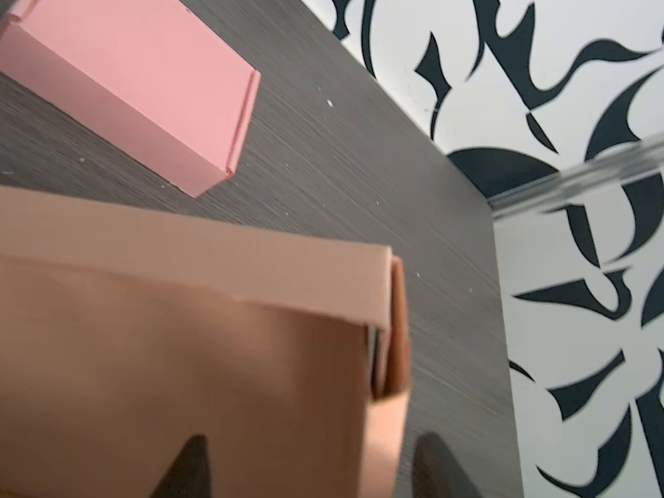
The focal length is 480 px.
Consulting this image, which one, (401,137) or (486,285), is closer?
(401,137)

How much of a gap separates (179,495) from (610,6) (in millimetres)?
674

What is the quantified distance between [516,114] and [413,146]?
18.3 cm

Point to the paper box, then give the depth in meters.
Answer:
(106, 345), 0.133 meters

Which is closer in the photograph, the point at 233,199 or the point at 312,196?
the point at 233,199

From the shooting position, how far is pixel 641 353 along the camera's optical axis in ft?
2.11

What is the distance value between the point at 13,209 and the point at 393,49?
60.1cm

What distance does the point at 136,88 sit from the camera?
11.07 inches

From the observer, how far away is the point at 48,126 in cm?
27.6

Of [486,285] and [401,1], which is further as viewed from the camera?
[486,285]

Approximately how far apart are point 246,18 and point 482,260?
0.47 metres

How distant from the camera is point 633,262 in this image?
0.69m

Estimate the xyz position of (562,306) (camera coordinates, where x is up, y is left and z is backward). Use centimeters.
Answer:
(-7.4, -33.7, -73.2)

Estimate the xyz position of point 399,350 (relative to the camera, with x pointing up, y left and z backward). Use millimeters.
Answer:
(-15, -11, -80)

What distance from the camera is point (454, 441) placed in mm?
524

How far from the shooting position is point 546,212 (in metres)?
0.81

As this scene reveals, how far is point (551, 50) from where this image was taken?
0.61 metres

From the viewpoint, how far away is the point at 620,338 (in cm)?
66.4
